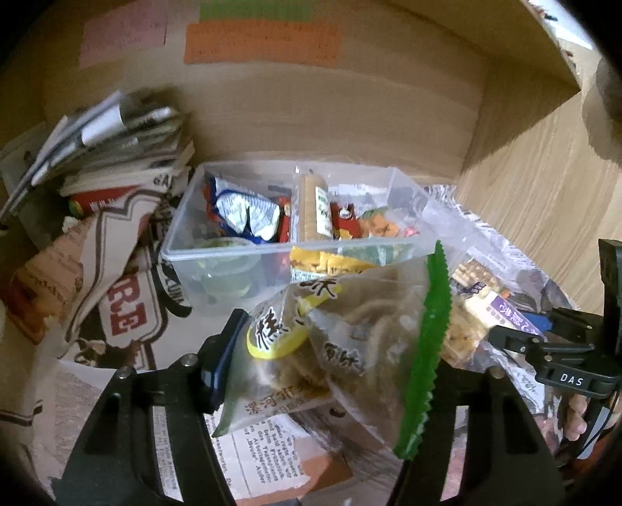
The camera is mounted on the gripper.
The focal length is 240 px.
Guess how far point (x=486, y=101) is from the lens. Reply in plain English. The camera's distance to point (x=486, y=101) comes out to 30.7 centimeters.
Estimate how far from the lens point (x=389, y=262) is. Reply in plain English. Seen from the camera, point (x=389, y=262) lies at a depth of 18.3 centimeters.
I need to know which of point (x=269, y=80) and point (x=257, y=264) is farther from the camera. Reply in plain English. Comparing how far point (x=269, y=80) and point (x=257, y=264) are from the camera, the farther is point (x=269, y=80).
please estimate depth for point (x=236, y=192)
Reply in plain English. Relative to the camera, point (x=236, y=192) sits at a depth of 22.6 centimeters.
Estimate the camera's range to point (x=215, y=356). Reply in plain English. The estimated depth of point (x=215, y=356) from the camera is 7.9 centimeters.
Give me the depth of point (x=413, y=239). Reply in plain English. The depth of point (x=413, y=239) is 17.3 centimeters.
How far do you reckon point (x=236, y=192) is from point (x=413, y=239)? Reply in plain English. The distance of point (x=236, y=192) from point (x=413, y=239) is about 16.9 centimeters.
